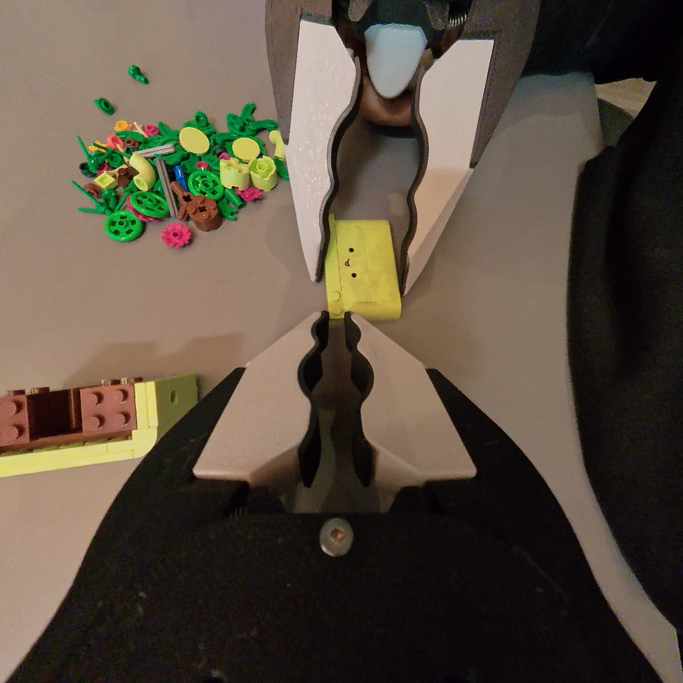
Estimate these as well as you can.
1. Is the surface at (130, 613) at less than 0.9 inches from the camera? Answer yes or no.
No
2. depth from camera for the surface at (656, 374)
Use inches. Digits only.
5.4
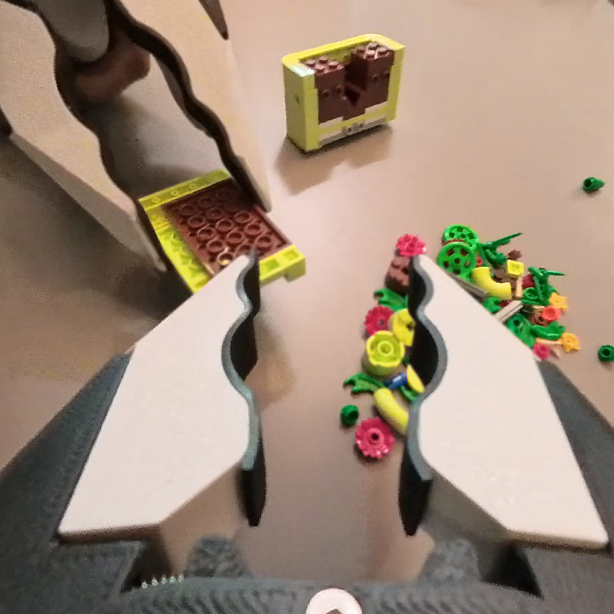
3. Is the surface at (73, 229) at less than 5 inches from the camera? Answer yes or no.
No
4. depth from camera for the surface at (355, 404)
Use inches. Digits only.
7.4
